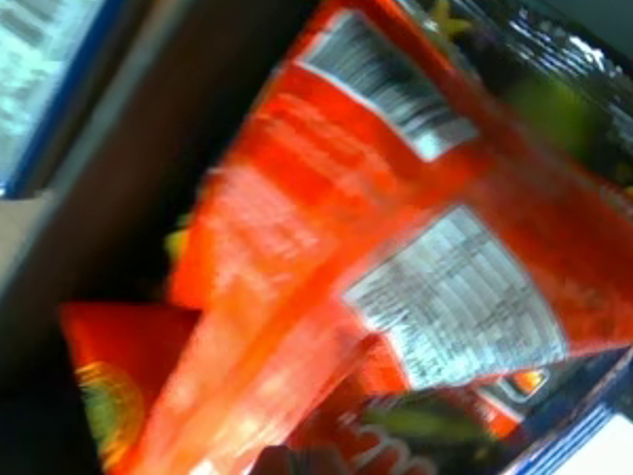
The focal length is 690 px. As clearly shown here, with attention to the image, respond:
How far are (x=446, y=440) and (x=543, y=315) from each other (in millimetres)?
66

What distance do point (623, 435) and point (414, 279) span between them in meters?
0.074

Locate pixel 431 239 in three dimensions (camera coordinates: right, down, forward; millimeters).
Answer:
(24, 0, 146)

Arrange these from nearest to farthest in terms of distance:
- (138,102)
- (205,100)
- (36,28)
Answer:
1. (138,102)
2. (205,100)
3. (36,28)

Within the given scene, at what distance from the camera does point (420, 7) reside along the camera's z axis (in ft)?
0.583

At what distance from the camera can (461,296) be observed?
0.468 ft

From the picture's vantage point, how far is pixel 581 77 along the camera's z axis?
176 mm

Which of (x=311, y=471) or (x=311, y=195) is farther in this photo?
(x=311, y=195)

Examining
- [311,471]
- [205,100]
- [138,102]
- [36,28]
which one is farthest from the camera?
[36,28]

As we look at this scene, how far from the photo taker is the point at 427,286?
144 millimetres

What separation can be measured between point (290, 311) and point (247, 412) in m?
0.024

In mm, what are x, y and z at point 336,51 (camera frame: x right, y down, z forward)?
(5, -43, 161)

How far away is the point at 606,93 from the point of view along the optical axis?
6.88 inches

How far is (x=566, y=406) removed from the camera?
17.8 cm

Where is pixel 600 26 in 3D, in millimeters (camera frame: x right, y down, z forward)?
(67, -50, 165)

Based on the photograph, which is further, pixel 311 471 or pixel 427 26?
pixel 427 26

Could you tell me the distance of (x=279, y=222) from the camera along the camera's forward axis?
0.155m

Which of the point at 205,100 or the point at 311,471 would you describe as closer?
the point at 311,471

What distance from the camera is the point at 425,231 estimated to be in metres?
0.146

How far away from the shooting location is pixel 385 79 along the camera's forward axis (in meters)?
0.157

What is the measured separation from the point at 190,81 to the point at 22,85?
74 millimetres

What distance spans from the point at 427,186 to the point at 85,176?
0.234ft

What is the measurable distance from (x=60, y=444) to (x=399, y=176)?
0.121 meters
